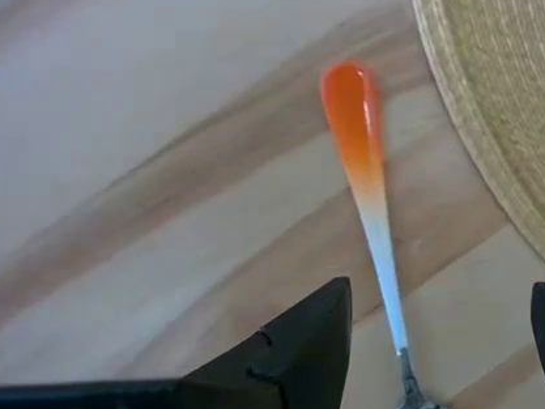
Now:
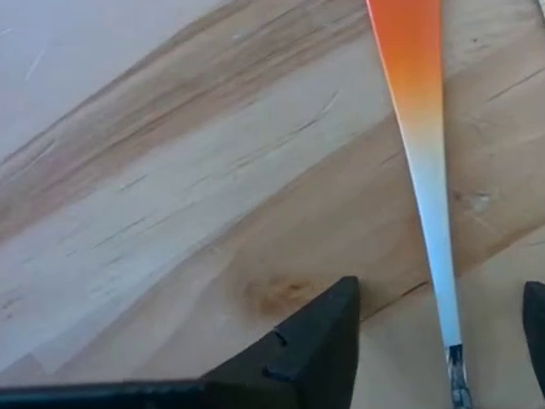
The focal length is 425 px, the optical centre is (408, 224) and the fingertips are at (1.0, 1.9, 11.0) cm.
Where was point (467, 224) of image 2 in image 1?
[407, 259]
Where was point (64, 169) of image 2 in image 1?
[88, 240]
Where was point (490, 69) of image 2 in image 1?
[415, 152]
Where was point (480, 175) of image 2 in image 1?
[413, 225]
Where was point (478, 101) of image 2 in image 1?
[408, 174]
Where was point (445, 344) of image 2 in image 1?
[396, 347]
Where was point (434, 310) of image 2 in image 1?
[386, 323]
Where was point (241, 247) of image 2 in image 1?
[235, 294]
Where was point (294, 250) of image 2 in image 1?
[279, 291]
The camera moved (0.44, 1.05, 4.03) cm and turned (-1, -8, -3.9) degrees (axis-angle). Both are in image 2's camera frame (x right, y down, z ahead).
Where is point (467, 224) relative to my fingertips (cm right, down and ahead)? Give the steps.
In image 1: (407, 259)
Lens distortion: small
Without the rotation = (407, 259) rotated by (1, 8, 3.9) degrees = (464, 254)
Disparity in y = 254 − 224 = 30 px
Pixels from centre = 254 − 224 = 30 px
Depth = (focal length × move down − pixels from centre × move ahead) ÷ disparity = (425 × 1.05 − 30 × 4.03) ÷ 30 = (446.25 − 120.9) ÷ 30 = 325.35 ÷ 30 = 10.8 cm
Right of the camera = (x − centre x) × depth ÷ focal length = (467 − 408) × 10.8 ÷ 425 = 1.5 cm
Down from the camera = (y − centre y) × depth ÷ focal length = (224 − 224) × 10.8 ÷ 425 = 0.0 cm
Offset = (right, down, depth) − fingertips = (1.5, 0.0, 10.8) − (1.0, 1.9, 11.0) = (0.5, -1.9, -0.2) cm
Between the fingers? no
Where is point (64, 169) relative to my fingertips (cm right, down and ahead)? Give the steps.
In image 1: (88, 240)
Lens distortion: small
Without the rotation = (88, 240) rotated by (1, 8, 3.9) degrees = (173, 214)
Disparity in x = 173 − 64 = 109 px
Pixels from centre = 173 − 408 = -235 px
Depth = (focal length × move right − pixels from centre × move ahead) ÷ disparity = (425 × 0.44 − (-235) × 4.03) ÷ 109 = (187 − (-947.05)) ÷ 109 = 1134.05 ÷ 109 = 10.4 cm
Right of the camera ≈ -8.6 cm
Down from the camera ≈ -1.4 cm
Offset = (right, down, depth) − fingertips = (-8.6, -1.4, 10.4) − (1.0, 1.9, 11.0) = (-9.6, -3.3, -0.6) cm
Between the fingers? no
